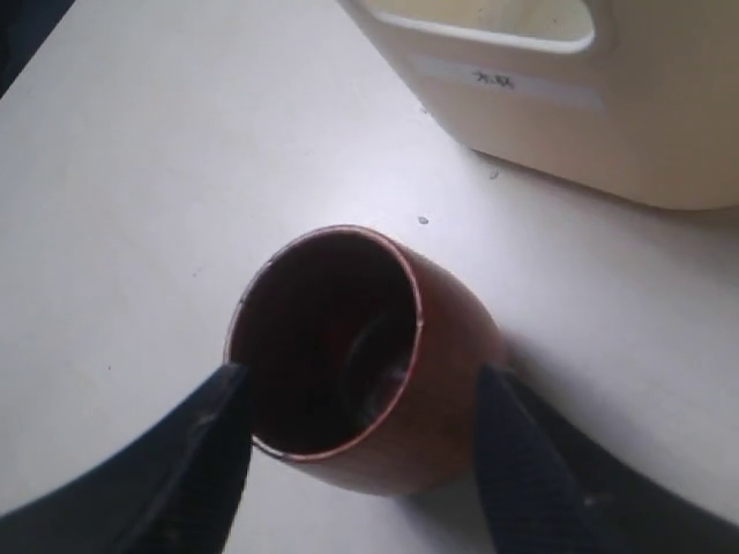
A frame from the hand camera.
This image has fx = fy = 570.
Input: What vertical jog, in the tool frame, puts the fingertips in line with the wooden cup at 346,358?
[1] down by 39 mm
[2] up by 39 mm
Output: [1] down by 39 mm
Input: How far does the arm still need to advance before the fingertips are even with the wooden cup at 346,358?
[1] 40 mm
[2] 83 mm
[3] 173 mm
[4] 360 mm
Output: [2] 83 mm
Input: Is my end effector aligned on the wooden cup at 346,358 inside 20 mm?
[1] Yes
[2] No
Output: [2] No
